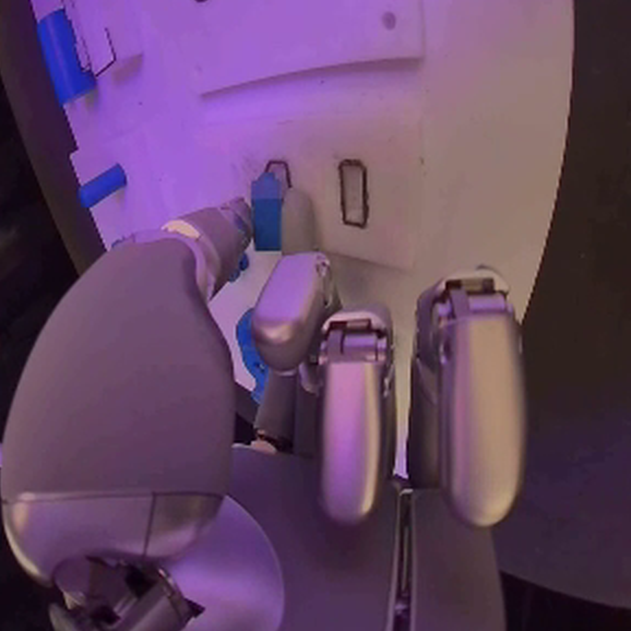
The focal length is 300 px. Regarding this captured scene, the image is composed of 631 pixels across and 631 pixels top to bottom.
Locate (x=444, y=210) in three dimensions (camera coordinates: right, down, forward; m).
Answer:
(0.052, -0.031, 0.111)

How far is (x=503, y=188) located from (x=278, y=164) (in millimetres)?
93

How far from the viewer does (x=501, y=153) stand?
90mm

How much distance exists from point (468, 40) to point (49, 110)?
432 millimetres

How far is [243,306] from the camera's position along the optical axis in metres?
0.22

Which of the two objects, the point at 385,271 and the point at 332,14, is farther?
the point at 385,271

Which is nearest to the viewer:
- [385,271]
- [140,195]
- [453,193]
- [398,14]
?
[398,14]

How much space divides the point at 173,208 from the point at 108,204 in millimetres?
101

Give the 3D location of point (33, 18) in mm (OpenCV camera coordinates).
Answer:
(-292, -262, 156)

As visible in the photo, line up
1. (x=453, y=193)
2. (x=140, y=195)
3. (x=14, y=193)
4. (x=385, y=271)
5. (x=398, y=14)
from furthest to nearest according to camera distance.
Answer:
(x=14, y=193) → (x=140, y=195) → (x=385, y=271) → (x=453, y=193) → (x=398, y=14)

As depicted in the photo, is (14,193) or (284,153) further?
(14,193)

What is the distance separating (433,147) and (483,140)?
19mm

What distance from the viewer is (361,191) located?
11.7cm

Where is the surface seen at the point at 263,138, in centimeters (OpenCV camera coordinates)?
(-2.2, -6.4, 12.4)

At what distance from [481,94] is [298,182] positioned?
8.0 cm

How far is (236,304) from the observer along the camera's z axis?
0.22m

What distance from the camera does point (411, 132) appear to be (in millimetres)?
99

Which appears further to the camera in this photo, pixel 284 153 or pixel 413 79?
pixel 284 153

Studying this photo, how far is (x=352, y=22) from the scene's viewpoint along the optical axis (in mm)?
83

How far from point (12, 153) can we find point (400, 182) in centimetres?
111.0

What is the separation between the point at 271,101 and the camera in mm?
119

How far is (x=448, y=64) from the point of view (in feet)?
0.27

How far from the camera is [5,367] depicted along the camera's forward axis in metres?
0.58
